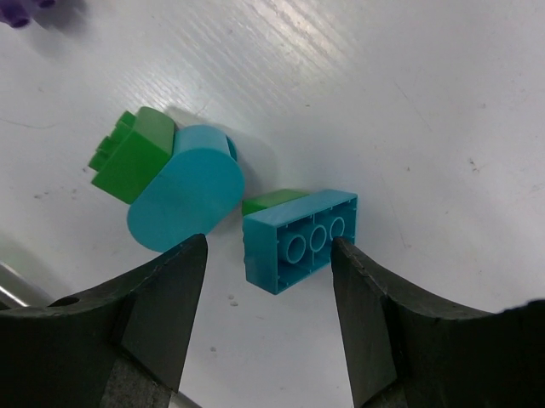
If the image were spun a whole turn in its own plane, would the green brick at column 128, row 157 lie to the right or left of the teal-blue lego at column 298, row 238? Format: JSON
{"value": "left"}
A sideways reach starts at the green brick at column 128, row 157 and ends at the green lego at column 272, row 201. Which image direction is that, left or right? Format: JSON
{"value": "right"}
